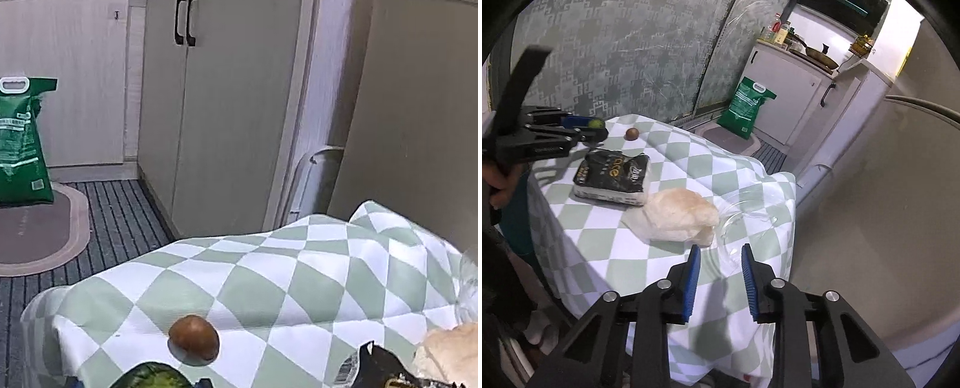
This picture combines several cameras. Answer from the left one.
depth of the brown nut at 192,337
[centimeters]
~14.8 cm
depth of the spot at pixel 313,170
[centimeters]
~57.3 cm
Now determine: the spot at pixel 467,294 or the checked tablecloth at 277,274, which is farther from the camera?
the spot at pixel 467,294
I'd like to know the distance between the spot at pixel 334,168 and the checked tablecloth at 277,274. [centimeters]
~40.4 cm
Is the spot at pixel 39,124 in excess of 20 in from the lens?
yes
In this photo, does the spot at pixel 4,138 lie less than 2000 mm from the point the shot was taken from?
yes
